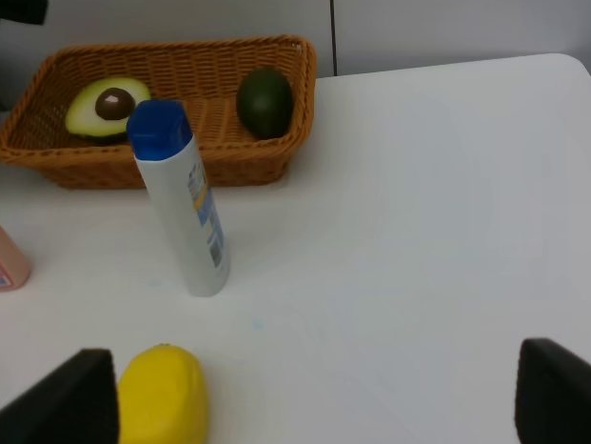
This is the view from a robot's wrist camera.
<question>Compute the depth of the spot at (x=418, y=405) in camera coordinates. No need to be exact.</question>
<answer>15 inches.</answer>
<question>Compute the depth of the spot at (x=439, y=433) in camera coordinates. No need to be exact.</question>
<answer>15 inches.</answer>
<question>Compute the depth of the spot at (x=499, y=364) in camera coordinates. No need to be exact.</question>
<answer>16 inches.</answer>
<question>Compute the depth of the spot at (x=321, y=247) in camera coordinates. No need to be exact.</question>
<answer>20 inches.</answer>
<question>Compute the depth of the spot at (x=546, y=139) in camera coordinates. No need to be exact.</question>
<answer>22 inches.</answer>
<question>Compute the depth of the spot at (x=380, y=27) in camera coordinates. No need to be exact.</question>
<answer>26 inches.</answer>
